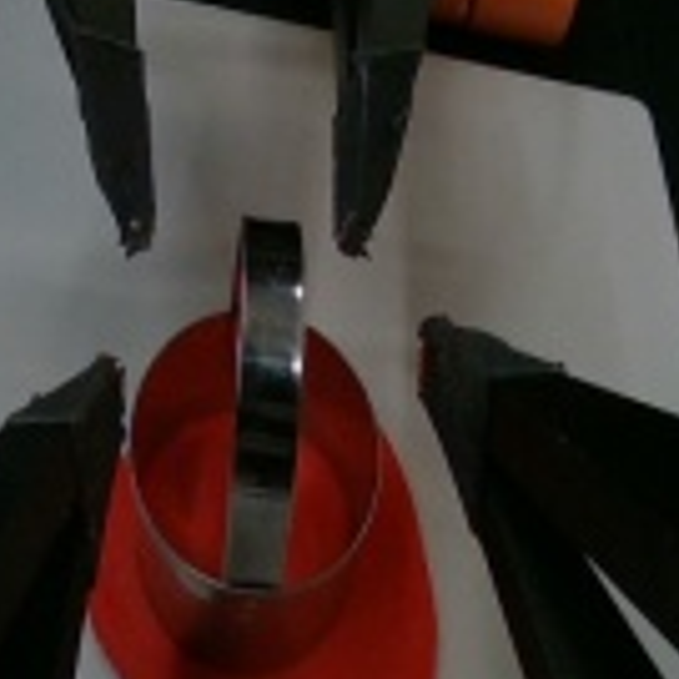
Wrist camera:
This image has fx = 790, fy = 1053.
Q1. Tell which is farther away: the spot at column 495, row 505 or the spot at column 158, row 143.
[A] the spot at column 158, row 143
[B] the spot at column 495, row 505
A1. [A] the spot at column 158, row 143

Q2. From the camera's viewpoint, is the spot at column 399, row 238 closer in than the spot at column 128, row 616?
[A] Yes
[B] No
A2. [B] No

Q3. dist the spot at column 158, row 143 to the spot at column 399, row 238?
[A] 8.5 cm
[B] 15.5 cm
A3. [A] 8.5 cm

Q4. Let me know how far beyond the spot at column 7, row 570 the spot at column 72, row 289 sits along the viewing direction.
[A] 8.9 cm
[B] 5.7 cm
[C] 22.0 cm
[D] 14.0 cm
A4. [D] 14.0 cm

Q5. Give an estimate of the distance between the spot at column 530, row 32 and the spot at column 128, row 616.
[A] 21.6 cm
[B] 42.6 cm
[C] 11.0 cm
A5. [A] 21.6 cm

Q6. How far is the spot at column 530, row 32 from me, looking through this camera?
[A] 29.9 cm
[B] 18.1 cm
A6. [A] 29.9 cm

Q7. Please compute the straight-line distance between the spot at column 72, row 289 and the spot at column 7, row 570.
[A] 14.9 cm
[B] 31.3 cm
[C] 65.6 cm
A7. [A] 14.9 cm

